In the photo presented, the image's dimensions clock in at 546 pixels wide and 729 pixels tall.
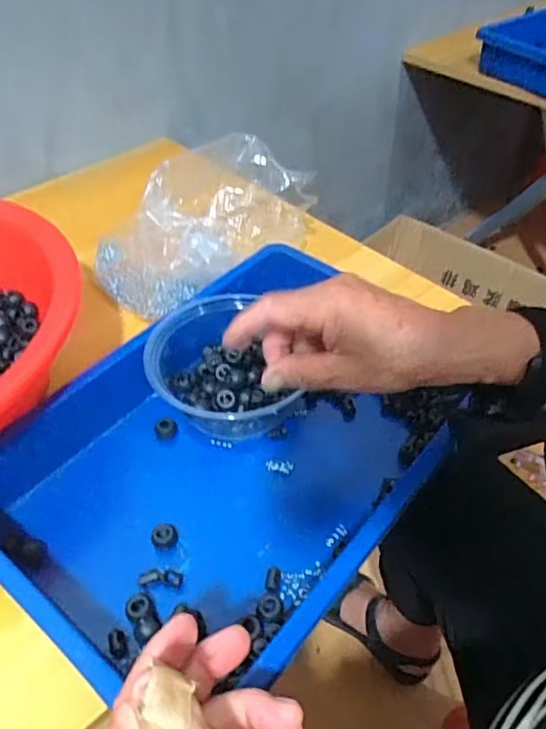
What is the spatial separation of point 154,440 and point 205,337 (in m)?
0.10

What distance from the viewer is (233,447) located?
45.1 centimetres

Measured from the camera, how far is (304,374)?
0.34 metres

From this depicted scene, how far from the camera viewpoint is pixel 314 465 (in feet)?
1.50

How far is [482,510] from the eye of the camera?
19.65 inches

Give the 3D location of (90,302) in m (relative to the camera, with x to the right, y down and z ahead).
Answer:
(-0.196, -0.063, 0.599)

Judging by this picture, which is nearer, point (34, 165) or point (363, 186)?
point (34, 165)

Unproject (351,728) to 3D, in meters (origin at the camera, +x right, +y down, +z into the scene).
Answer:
(0.107, 0.502, 0.735)

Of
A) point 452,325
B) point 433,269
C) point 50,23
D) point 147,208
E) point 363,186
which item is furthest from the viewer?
point 363,186

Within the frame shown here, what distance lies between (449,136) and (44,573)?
1302 mm

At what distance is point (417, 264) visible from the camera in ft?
4.05

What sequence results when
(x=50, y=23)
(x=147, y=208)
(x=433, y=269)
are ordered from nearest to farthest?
(x=147, y=208) < (x=50, y=23) < (x=433, y=269)

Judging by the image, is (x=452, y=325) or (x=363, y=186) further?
(x=363, y=186)

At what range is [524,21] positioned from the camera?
1.02 meters

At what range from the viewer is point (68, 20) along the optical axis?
75.1 cm

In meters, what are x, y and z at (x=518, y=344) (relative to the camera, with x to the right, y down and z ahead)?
(0.137, -0.010, 0.315)

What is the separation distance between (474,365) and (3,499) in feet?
1.09

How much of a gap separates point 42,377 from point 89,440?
76mm

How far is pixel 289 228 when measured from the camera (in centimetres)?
62.0

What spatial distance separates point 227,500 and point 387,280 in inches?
12.74

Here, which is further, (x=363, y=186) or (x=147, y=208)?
(x=363, y=186)

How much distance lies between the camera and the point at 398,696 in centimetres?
75.9

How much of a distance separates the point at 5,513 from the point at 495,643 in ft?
1.36
